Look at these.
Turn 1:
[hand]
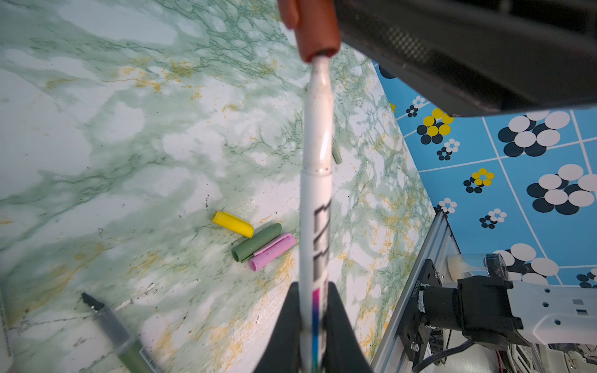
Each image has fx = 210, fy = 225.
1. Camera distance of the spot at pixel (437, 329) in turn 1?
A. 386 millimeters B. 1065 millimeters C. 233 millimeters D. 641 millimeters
A. 386 millimeters
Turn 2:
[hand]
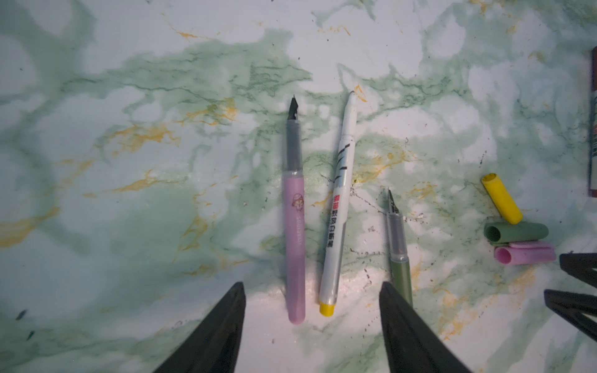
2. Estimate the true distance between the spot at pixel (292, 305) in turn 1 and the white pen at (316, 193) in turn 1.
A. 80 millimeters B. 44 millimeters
B. 44 millimeters
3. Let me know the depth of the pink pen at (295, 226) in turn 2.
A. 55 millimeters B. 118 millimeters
B. 118 millimeters
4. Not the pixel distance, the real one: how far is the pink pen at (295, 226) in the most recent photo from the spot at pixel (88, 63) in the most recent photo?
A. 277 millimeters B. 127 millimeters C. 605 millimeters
B. 127 millimeters
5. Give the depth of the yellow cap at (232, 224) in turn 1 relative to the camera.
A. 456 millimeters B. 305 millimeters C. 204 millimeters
C. 204 millimeters
